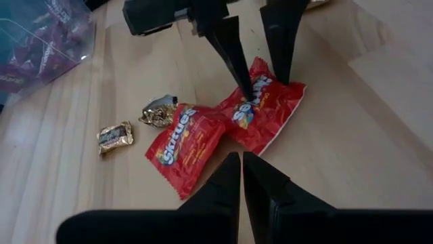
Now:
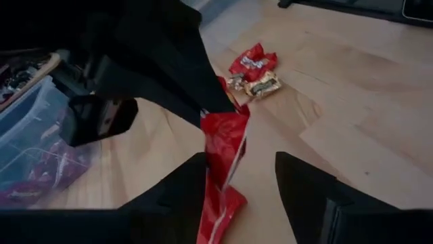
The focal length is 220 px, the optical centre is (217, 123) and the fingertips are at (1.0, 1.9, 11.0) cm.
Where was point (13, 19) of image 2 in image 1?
out of view
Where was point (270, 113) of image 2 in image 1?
[314, 32]
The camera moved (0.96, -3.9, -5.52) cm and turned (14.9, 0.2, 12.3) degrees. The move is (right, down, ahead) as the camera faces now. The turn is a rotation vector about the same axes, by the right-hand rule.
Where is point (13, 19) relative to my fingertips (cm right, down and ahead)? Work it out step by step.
Match in image 1: out of view, so can't triangulate
Depth ≈ 10.2 cm
Right of the camera ≈ -9.6 cm
Down from the camera ≈ -4.9 cm
Offset = (right, down, depth) − fingertips = (-9.6, -4.9, 10.2) − (1.0, 1.9, 11.0) = (-10.6, -6.8, -0.8) cm
Would the fingertips close on that exact spot? no
